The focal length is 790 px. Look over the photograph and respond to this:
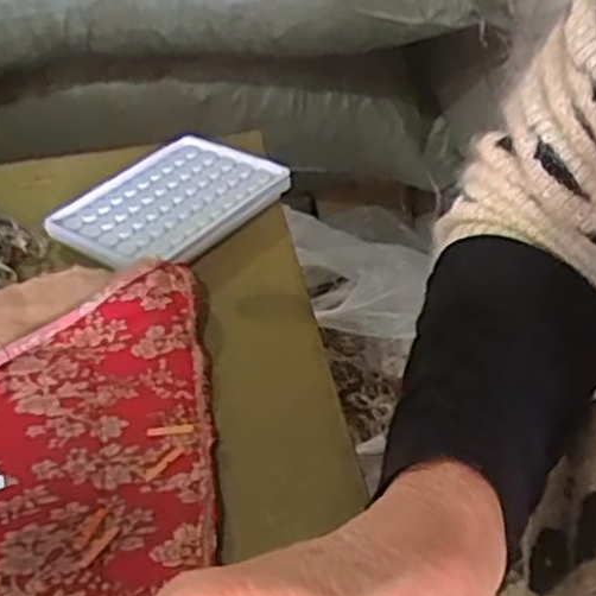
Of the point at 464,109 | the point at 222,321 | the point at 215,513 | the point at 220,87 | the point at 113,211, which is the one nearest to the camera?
the point at 215,513

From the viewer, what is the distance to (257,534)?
0.322 metres

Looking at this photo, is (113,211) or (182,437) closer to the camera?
(182,437)

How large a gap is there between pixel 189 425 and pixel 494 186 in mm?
171

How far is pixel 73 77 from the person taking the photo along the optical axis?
3.953 feet

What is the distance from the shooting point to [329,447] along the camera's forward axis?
36.0 cm

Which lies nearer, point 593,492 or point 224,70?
point 593,492

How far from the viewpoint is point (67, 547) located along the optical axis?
0.311 m

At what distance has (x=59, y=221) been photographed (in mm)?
479

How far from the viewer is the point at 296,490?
13.43 inches

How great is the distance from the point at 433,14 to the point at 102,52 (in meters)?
0.480

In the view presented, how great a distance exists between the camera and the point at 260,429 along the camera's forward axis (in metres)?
0.369

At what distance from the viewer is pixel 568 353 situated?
30.6 centimetres

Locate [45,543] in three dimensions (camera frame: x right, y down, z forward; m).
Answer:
(-0.103, 0.100, 0.313)

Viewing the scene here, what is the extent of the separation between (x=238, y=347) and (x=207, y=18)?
864mm

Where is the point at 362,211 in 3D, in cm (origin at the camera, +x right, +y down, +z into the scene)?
(13.5, -17.7, 168.1)

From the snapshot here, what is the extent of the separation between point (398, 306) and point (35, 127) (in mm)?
809

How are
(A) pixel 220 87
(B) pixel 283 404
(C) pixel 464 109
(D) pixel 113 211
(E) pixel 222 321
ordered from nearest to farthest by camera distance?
1. (B) pixel 283 404
2. (E) pixel 222 321
3. (D) pixel 113 211
4. (A) pixel 220 87
5. (C) pixel 464 109

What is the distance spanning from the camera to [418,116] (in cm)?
155.8

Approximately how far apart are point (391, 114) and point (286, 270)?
1126 millimetres

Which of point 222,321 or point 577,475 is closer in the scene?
point 577,475

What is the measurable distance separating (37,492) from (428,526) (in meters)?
0.202

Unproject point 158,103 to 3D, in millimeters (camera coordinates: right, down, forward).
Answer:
(-230, -317, 1339)
